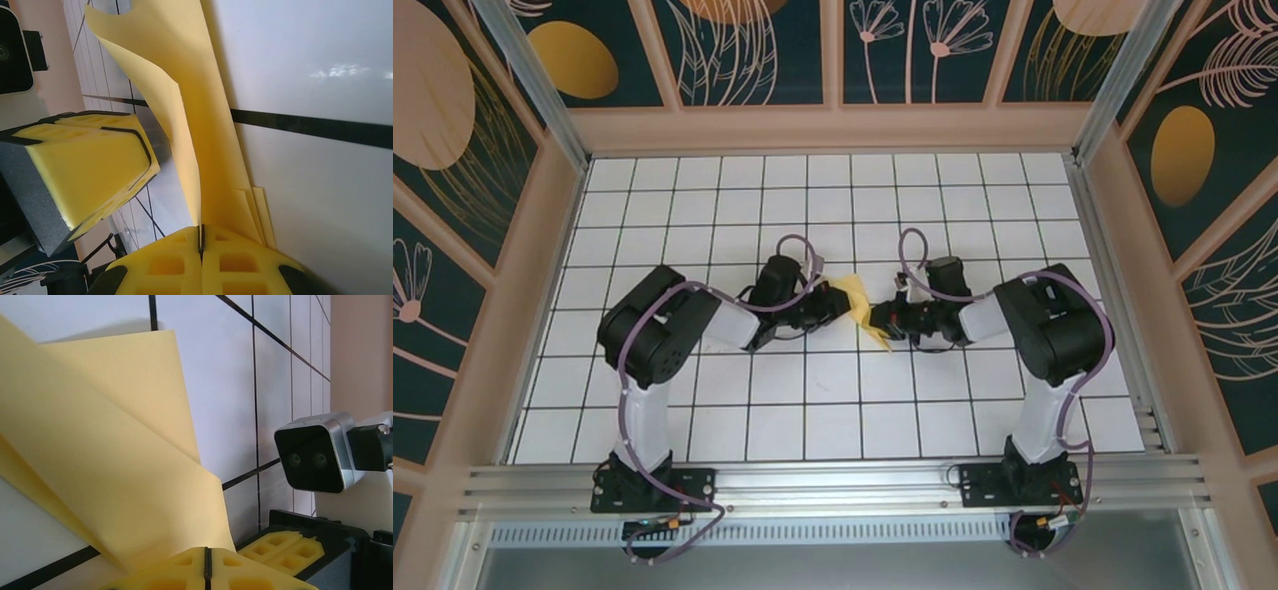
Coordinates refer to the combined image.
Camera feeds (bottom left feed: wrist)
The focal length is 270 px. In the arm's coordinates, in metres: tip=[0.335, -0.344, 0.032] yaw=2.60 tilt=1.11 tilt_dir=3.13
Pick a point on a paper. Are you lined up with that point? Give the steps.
Paper: pixel (110, 467)
Spot straight below the gripper: (173, 553)
Error right in the image ~ -0.025 m
Error up in the image ~ 0.033 m
Image right, in the arm's axes = (cos(yaw), sin(yaw)) = (cos(2.60), sin(2.60)) = (-0.857, 0.516)
Image up, in the arm's axes = (-sin(yaw), cos(yaw)) = (-0.516, -0.857)
Move = error right * image right + error up * image up = -0.025 * (-0.857, 0.516) + 0.033 * (-0.516, -0.857) = (0.004, -0.041) m
Target = tip + move = (0.335, -0.344) + (0.004, -0.041) = (0.339, -0.385) m
Length of the move = sqrt(0.004**2 + (-0.041)**2) = 0.041 m
Lined up (within 0.02 m)? 0.041 >= 0.02, so no
